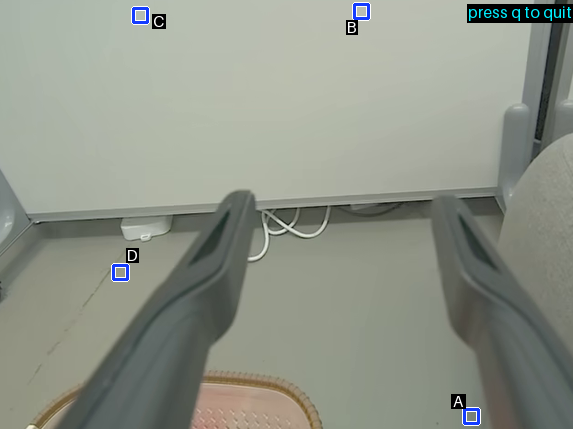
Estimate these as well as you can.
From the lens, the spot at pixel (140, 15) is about 27 inches away.
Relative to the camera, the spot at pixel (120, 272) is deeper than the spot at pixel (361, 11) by 11 inches.
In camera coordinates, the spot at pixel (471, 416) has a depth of 22 inches.
